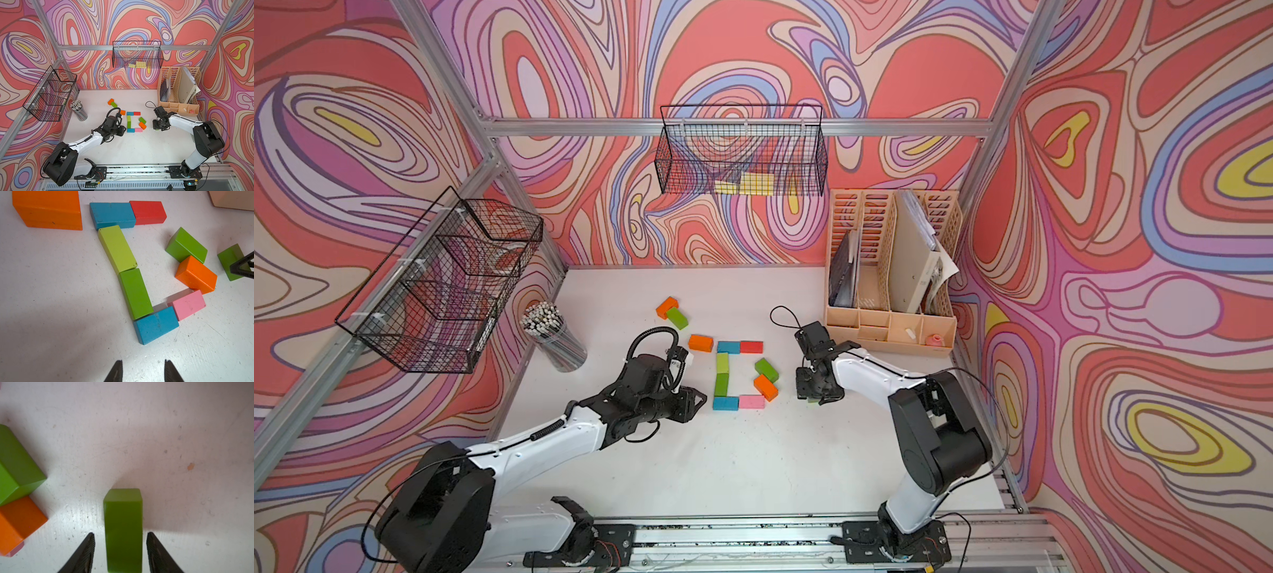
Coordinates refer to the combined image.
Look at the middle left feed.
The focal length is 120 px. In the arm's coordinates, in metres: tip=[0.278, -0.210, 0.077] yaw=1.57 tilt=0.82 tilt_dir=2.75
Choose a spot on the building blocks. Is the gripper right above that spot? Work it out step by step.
Building blocks: pixel (135, 292)
Going straight down, the gripper lands at: (123, 355)
Offset right in the picture ≈ 0.010 m
Offset up in the picture ≈ 0.072 m
Picture right, in the arm's axes = (cos(yaw), sin(yaw)) = (cos(1.57), sin(1.57)) = (0.001, 1.000)
Picture up, in the arm's axes = (-sin(yaw), cos(yaw)) = (-1.000, 0.001)
Move = offset right × picture right + offset up × picture up = 0.010 × (0.001, 1.000) + 0.072 × (-1.000, 0.001) = (-0.072, 0.010) m
Goal = tip + move = (0.278, -0.210) + (-0.072, 0.010) = (0.206, -0.200) m
Length of the move = √((-0.072)² + 0.010²) = 0.073 m
Lined up (within 0.02 m)? 0.073 ≥ 0.02, so no
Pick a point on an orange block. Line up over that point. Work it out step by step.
Orange block: pixel (196, 273)
Going straight down, the gripper lands at: (123, 355)
Offset right in the picture ≈ 0.103 m
Offset up in the picture ≈ 0.106 m
Picture right, in the arm's axes = (cos(yaw), sin(yaw)) = (cos(1.57), sin(1.57)) = (0.001, 1.000)
Picture up, in the arm's axes = (-sin(yaw), cos(yaw)) = (-1.000, 0.001)
Move = offset right × picture right + offset up × picture up = 0.103 × (0.001, 1.000) + 0.106 × (-1.000, 0.001) = (-0.106, 0.103) m
Goal = tip + move = (0.278, -0.210) + (-0.106, 0.103) = (0.172, -0.107) m
Length of the move = √((-0.106)² + 0.103²) = 0.148 m
Already lined up (within 0.02 m)? 0.148 ≥ 0.02, so no
